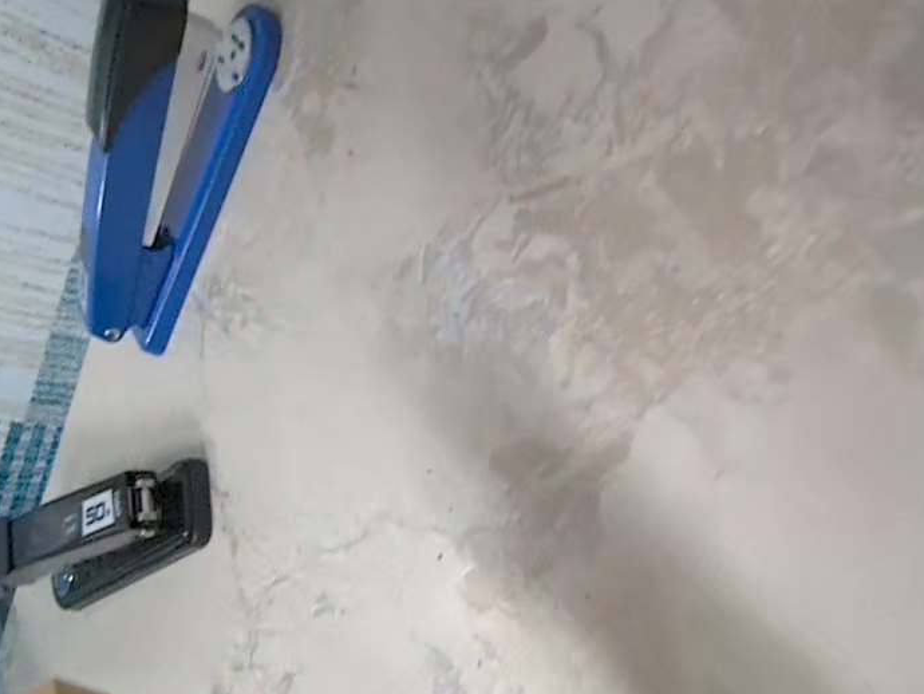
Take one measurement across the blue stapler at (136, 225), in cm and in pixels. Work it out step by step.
Actual span: about 13.7 cm
Edge pixels: (105, 339), (194, 16)
Apparent span = sqrt((194 - 105)^2 + (339 - 16)^2) = 335 px
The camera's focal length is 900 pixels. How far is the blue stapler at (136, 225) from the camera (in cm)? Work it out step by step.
Distance = focal length * actual span / apparent span = 900 * 13.7 / 335 = 36.8 cm
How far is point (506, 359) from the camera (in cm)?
27.5
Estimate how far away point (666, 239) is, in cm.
23.8
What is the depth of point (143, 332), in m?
0.425
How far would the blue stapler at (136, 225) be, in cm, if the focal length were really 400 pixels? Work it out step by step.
Distance = focal length * actual span / apparent span = 400 * 13.7 / 335 = 16.4 cm
